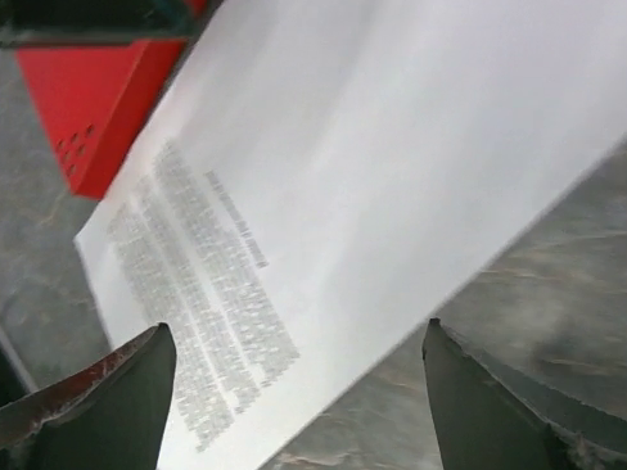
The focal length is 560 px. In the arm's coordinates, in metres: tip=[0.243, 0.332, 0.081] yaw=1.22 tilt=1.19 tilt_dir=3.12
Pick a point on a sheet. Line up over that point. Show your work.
Sheet: pixel (400, 99)
Going straight down, the gripper lands at: (423, 346)
Gap right in the picture ≈ -0.004 m
Gap up in the picture ≈ 0.099 m
Picture right, in the arm's axes = (cos(yaw), sin(yaw)) = (cos(1.22), sin(1.22)) = (0.344, 0.939)
Picture up, in the arm's axes = (-sin(yaw), cos(yaw)) = (-0.939, 0.344)
Move = gap right · picture right + gap up · picture up = -0.004 · (0.344, 0.939) + 0.099 · (-0.939, 0.344) = (-0.094, 0.030) m
New position = tip + move = (0.243, 0.332) + (-0.094, 0.030) = (0.149, 0.362) m
Distance to move = √((-0.094)² + 0.030²) = 0.099 m
Lined up before the move (within 0.02 m)? 0.099 ≥ 0.02, so no
